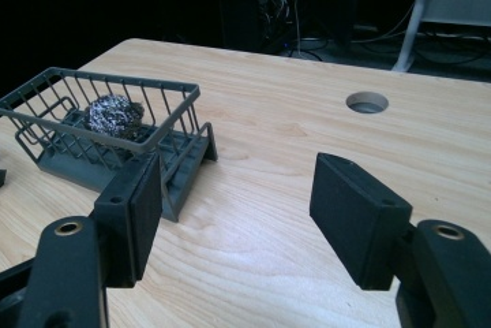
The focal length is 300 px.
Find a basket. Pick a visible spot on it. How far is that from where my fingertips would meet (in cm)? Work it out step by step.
Where the fingertips would meet: at (235, 181), depth ≈ 11.2 cm
Basket: at (81, 155), depth ≈ 36.4 cm
Ahead = object depth − fingertip depth = 36.4 − 11.2 = 25.2 cm
Right of the fingertips ≈ -17.0 cm
Down from the fingertips ≈ -1.7 cm
Straight-line distance = √(ahead² + right² + down²) = √(25.2² + (-17.0)² + (-1.7)²) = 30.4 cm
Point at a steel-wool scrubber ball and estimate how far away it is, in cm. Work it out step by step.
Pixel: (113, 119)
Opposite edges: (87, 108), (141, 122)
Apparent span = √((141 − 87)² + (122 − 108)²) = 56 px
Physical span ≈ 5.3 cm
Distance = focal length × physical span ÷ apparent span = 300 × 5.3 ÷ 56 = 28.4 cm
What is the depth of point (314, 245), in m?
0.258
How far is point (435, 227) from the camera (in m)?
0.065
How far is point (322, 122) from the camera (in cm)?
36.8
